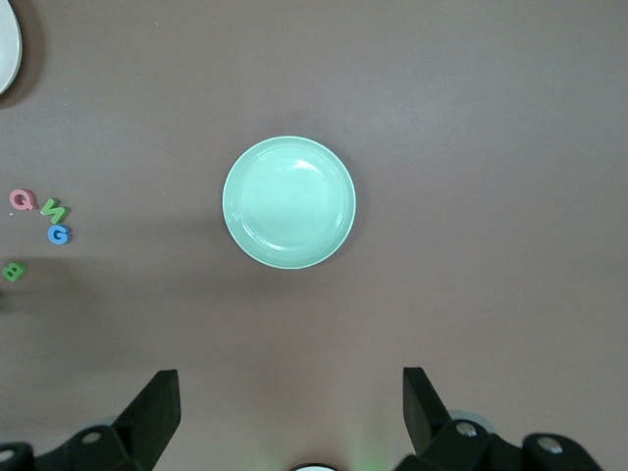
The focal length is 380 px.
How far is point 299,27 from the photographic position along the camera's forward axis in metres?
0.537

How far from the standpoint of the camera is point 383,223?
1.937 feet

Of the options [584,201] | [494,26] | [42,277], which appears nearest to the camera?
[494,26]

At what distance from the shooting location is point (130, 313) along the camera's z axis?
2.075ft

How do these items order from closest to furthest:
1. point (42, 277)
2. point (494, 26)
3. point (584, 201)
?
point (494, 26) → point (584, 201) → point (42, 277)

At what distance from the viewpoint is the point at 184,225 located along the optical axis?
1.967ft

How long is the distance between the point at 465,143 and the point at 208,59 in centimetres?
39.8

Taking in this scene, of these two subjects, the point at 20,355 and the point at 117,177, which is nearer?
the point at 117,177

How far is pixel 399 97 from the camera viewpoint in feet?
1.814

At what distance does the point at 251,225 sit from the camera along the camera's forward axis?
59.1 cm

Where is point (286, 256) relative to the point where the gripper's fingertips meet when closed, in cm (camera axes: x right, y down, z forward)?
(-3.6, -2.9, 42.7)

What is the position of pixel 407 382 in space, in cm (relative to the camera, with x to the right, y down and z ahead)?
(3.4, 5.4, 14.1)

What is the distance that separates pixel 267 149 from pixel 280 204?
8.5cm

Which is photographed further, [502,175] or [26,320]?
[26,320]

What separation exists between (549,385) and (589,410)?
87 mm

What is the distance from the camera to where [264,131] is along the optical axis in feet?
1.864

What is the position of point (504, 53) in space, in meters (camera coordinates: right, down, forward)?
(0.269, -0.262, 0.536)

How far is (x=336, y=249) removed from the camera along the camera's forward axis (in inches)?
22.58

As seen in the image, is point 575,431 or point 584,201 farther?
point 575,431

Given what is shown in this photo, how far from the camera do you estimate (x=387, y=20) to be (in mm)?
532

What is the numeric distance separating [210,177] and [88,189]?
0.643 feet

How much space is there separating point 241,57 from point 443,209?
37.5 centimetres

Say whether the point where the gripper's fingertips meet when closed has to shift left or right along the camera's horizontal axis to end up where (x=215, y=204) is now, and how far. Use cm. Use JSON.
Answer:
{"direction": "left", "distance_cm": 14.6}

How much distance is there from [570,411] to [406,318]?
0.335 m

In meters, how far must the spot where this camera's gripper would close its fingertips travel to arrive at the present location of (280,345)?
0.491

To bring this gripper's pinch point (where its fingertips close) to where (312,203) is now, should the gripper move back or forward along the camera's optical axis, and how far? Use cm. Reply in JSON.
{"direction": "forward", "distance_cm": 42.1}

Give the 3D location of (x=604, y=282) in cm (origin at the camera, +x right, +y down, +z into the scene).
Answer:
(45.9, 7.2, 59.8)
